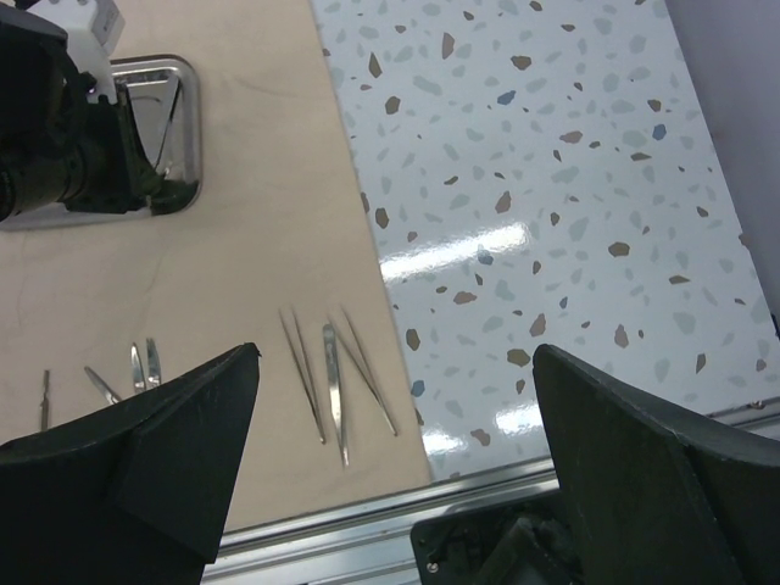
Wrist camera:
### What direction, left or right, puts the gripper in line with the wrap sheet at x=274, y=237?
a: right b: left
b

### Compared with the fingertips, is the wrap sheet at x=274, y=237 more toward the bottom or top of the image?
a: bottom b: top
b

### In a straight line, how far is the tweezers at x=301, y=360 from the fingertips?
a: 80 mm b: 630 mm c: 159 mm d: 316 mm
d

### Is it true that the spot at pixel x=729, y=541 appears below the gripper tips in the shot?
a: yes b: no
a

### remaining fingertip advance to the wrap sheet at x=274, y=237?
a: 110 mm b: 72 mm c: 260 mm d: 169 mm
c

